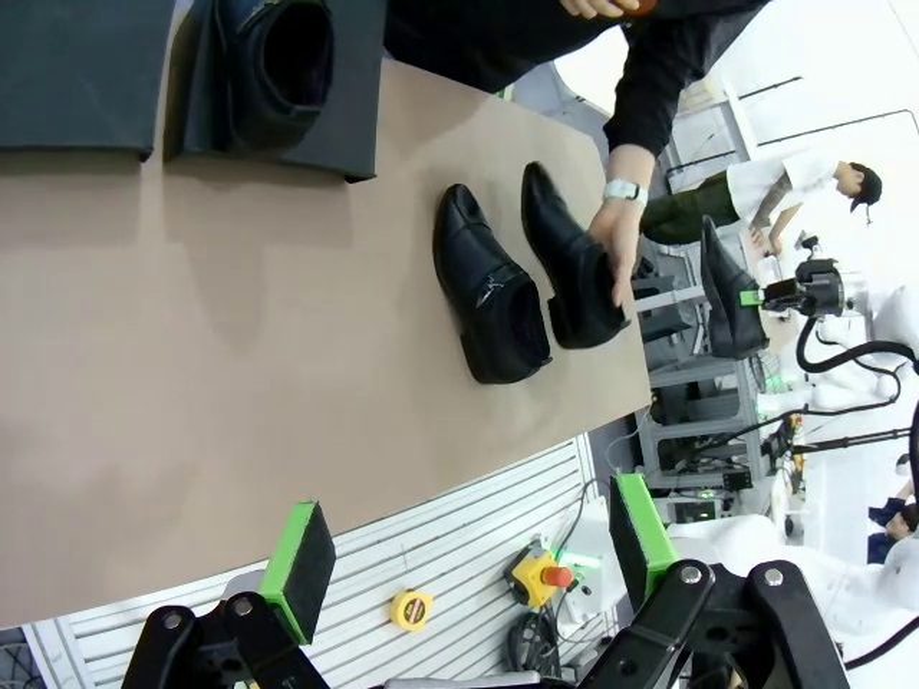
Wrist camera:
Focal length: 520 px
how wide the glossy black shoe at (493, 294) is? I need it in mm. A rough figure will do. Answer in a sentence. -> The glossy black shoe at (493, 294) is roughly 102 mm across.
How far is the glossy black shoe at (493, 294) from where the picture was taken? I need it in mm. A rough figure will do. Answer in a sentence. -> Seen from the camera, the glossy black shoe at (493, 294) lies at a depth of 620 mm.
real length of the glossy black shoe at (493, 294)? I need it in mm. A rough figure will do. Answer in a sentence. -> Judging from the image, the glossy black shoe at (493, 294) is about 269 mm long.
